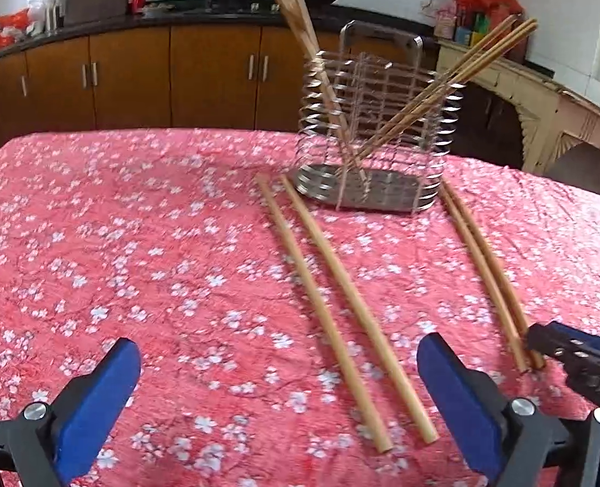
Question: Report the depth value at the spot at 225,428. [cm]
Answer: ~13.6 cm

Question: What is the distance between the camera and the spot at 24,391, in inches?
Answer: ~4.7 in

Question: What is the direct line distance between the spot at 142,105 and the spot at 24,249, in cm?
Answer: ~128.1 cm

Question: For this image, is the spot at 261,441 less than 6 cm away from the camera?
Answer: no

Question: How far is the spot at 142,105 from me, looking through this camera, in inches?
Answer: ~48.6 in

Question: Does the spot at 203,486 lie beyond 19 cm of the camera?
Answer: no

